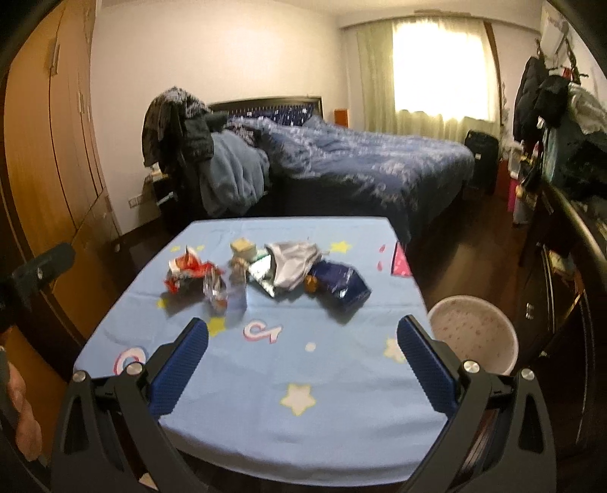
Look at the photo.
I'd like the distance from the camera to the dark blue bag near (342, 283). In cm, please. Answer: 33.4 centimetres.
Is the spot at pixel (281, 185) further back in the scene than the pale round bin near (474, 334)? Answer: Yep.
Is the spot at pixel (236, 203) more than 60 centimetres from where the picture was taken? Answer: Yep.
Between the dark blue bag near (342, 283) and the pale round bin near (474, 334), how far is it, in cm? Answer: 38.6 centimetres.
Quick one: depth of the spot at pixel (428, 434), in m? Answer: 0.159 metres.
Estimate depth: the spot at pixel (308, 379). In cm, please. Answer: 24.0 centimetres.
